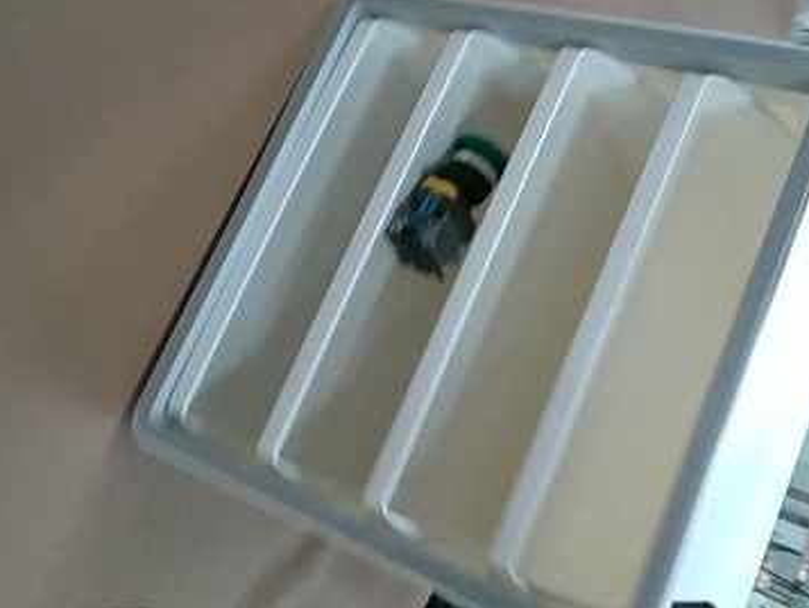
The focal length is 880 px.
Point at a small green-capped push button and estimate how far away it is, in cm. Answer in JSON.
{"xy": [447, 205], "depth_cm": 46.4}
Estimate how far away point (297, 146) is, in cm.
50.3
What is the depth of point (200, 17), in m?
0.44
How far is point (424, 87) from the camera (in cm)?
50.8
